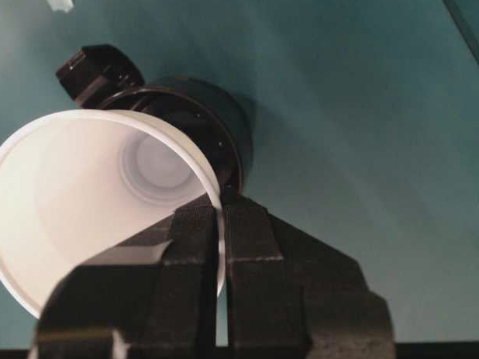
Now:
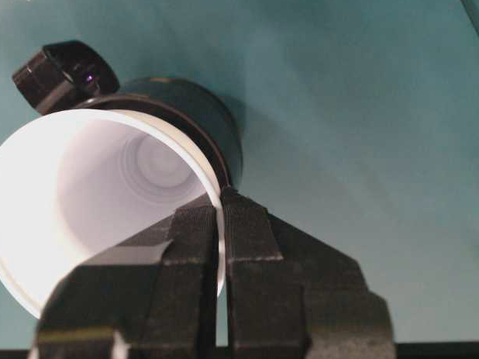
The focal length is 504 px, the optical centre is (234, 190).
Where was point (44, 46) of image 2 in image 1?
[83, 47]
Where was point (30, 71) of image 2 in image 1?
[71, 68]
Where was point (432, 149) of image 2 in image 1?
[425, 143]
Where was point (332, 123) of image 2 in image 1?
[334, 119]
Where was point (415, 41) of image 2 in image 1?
[408, 46]
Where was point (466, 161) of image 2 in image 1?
[456, 155]
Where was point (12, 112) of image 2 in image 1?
[48, 107]
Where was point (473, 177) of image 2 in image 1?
[462, 170]
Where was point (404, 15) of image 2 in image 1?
[399, 22]
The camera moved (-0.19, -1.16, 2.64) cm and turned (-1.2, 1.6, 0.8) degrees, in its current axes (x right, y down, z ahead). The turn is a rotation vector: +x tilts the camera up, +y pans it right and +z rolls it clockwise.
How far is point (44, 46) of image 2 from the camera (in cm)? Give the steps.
Same point in image 1: (83, 47)
Lens distortion: small
Corrected for the turn = (83, 47) rotated by (1.2, -1.6, -0.8) degrees = (64, 36)
Shift in x = 64 - 44 = 20 px
Pixels from centre = 64 - 234 = -170 px
Depth = (focal length * move right - pixels from centre * move ahead) / shift = (504 * (-0.19) - (-170) * 2.64) / 20 = (-95.76 - (-448.8)) / 20 = 353.04 / 20 = 17.7 cm
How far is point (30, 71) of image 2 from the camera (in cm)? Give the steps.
Same point in image 1: (71, 68)
Lens distortion: small
Corrected for the turn = (71, 68) rotated by (1.2, -1.6, -0.8) degrees = (53, 58)
Shift in x = 53 - 30 = 23 px
Pixels from centre = 53 - 234 = -181 px
Depth = (focal length * move right - pixels from centre * move ahead) / shift = (504 * (-0.19) - (-181) * 2.64) / 23 = (-95.76 - (-477.84)) / 23 = 382.08 / 23 = 16.6 cm
